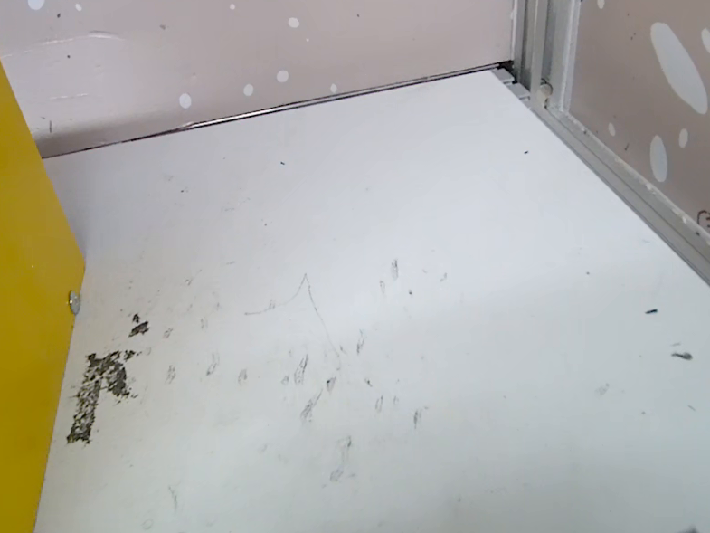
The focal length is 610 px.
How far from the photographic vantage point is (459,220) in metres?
0.341

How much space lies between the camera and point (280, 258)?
0.331 metres

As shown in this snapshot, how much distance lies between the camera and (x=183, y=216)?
1.205ft

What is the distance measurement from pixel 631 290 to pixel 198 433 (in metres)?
0.206

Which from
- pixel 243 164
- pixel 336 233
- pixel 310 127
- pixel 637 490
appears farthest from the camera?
pixel 310 127

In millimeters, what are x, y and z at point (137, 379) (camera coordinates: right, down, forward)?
(-97, 46, 278)

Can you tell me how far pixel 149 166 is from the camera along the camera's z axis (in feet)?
1.358

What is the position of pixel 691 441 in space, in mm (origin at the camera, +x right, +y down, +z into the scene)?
(127, 60, 233)

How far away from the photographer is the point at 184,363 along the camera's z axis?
0.927 feet

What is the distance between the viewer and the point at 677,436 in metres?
0.235

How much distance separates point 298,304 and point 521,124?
0.209 metres

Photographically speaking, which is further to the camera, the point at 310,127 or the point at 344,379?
the point at 310,127

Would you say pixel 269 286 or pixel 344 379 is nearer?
pixel 344 379

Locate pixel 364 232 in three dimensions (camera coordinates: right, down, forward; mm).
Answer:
(5, -19, 341)

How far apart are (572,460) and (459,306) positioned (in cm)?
8.5

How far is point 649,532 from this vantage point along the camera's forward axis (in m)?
0.211

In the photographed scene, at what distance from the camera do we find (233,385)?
0.889 ft

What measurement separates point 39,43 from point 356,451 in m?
0.370

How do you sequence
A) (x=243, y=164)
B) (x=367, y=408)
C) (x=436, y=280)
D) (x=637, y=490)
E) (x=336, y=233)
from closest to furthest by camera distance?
(x=637, y=490) → (x=367, y=408) → (x=436, y=280) → (x=336, y=233) → (x=243, y=164)

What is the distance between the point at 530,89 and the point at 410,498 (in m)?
0.377

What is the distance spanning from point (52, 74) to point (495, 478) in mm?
407

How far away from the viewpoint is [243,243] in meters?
0.343

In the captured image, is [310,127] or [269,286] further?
[310,127]
